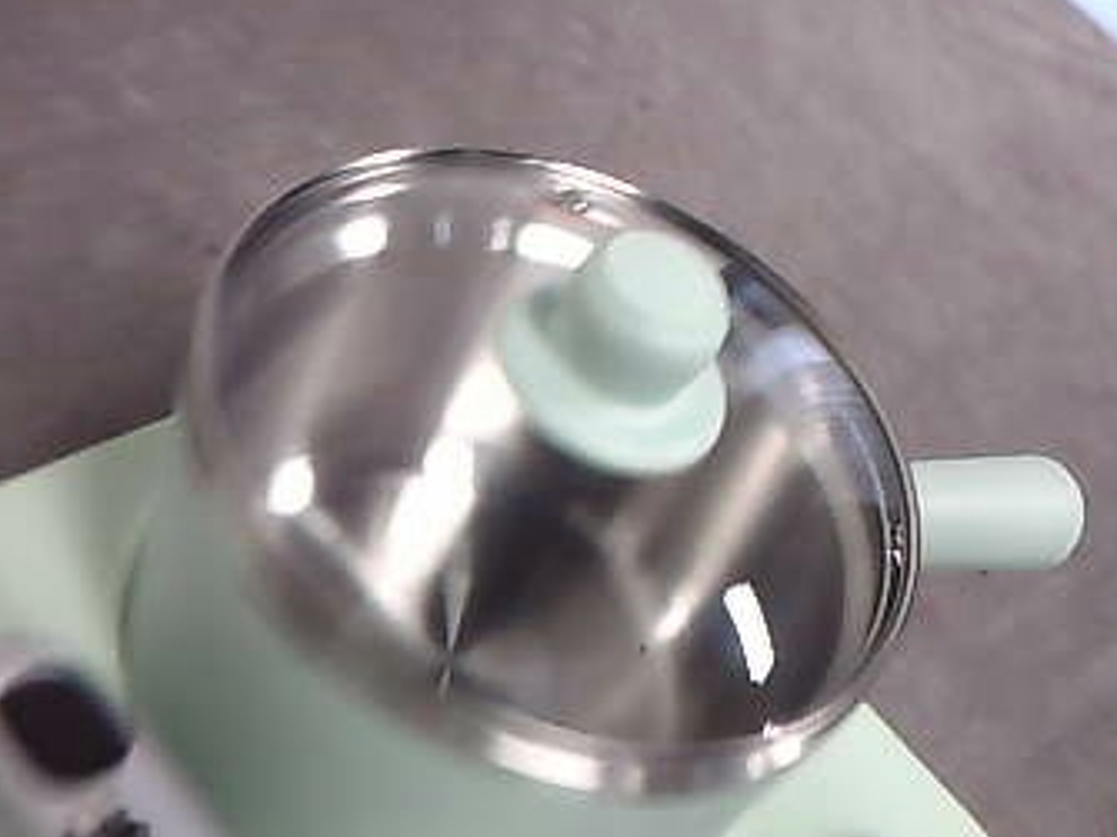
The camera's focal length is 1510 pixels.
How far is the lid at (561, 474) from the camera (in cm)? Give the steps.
Physical span ≈ 15.3 cm
Opposite edges: (220, 266), (869, 663)
Span in the image = √((869 − 220)² + (663 − 266)²) = 761 px
Depth = focal length × physical span ÷ span in the image = 1510 × 15.3 ÷ 761 = 30.4 cm
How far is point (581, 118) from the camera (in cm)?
63.4
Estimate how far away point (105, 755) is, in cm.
25.0
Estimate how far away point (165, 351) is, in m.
0.472
